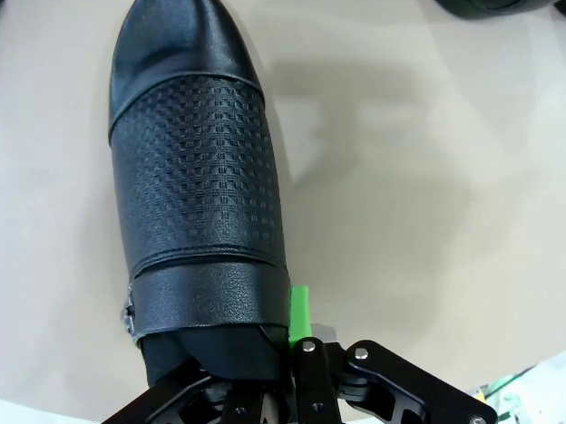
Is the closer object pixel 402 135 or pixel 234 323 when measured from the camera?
pixel 234 323

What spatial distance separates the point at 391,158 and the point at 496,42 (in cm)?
10.4

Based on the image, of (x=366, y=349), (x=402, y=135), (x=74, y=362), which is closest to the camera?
(x=366, y=349)

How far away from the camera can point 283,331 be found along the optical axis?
0.112 metres

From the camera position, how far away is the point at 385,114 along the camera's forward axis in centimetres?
16.9

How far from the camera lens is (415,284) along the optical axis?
0.199 m

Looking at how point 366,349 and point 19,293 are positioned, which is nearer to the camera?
point 366,349

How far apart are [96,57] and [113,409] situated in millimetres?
304

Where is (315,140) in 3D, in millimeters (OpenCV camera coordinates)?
(17, -39, 175)

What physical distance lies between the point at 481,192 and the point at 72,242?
0.274 metres

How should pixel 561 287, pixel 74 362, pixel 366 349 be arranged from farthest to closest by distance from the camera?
pixel 74 362, pixel 561 287, pixel 366 349

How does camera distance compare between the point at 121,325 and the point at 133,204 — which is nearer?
the point at 133,204

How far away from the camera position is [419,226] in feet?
0.615

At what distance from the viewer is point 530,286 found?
0.199m

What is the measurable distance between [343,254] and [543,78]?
0.182 meters

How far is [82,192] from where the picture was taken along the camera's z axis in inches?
7.35

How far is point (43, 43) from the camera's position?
15.7 centimetres

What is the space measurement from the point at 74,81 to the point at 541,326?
40.2cm

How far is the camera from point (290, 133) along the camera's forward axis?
0.571 ft

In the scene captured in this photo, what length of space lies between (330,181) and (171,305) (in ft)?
0.369

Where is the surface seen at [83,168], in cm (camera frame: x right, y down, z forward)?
(-12.7, -2.8, 18.2)

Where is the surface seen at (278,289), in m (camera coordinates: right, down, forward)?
(-0.002, 0.028, 0.115)

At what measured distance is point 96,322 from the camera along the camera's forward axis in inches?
8.57
